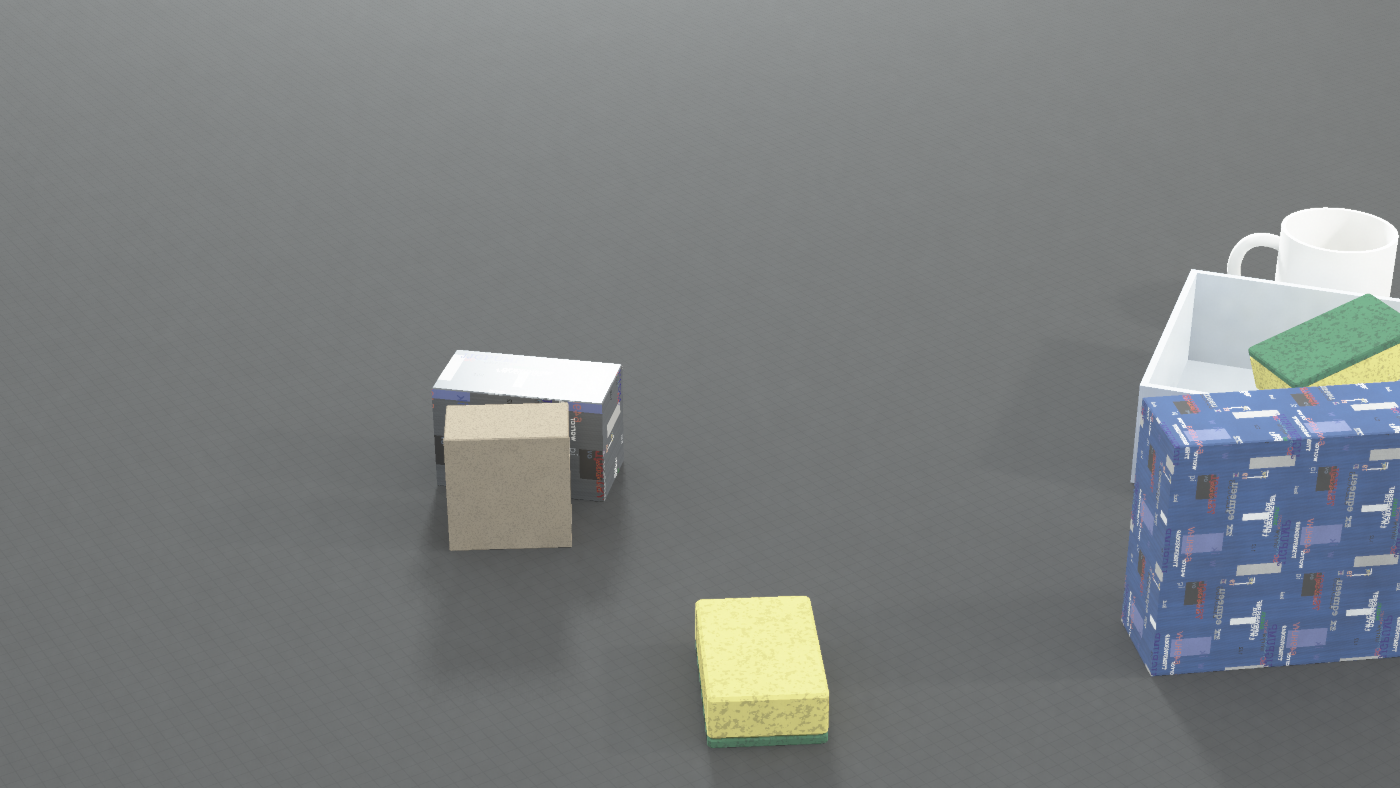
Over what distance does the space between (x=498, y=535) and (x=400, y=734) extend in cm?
20.9

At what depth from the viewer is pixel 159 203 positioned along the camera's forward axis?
2069 mm

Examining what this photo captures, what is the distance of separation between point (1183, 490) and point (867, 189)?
2.552 ft

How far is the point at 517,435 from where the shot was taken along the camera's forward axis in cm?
152.0

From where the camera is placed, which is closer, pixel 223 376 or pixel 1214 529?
pixel 1214 529

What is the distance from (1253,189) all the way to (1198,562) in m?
0.783

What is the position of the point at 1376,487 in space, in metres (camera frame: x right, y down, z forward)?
(0.393, 0.054, 1.383)

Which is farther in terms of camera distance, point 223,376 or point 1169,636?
point 223,376

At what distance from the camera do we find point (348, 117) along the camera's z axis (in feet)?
7.394

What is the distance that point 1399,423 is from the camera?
1.376 meters

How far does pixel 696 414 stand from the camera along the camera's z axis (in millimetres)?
1722

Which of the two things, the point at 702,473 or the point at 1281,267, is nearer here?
the point at 702,473

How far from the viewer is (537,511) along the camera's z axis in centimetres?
154.3

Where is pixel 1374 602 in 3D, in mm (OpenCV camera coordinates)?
(403, 124, 1421)

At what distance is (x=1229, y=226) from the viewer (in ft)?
6.637

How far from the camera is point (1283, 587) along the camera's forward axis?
4.616 feet

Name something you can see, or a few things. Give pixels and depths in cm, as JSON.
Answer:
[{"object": "box", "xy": [508, 476], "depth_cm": 153.0}]

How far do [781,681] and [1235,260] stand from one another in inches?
25.53
